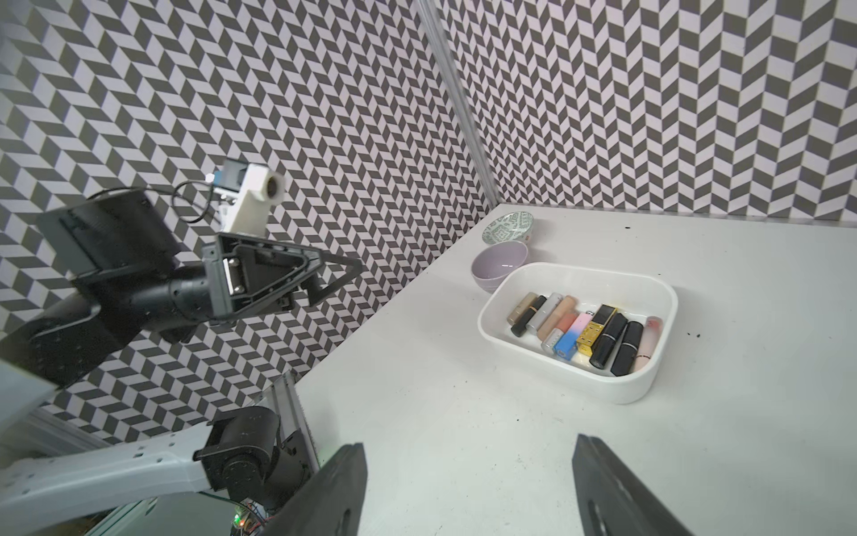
The axial distance from the jaws to the storage box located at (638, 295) is 0.281 metres.
The side offset from the fingertips to the storage box works out to 0.240 metres right.
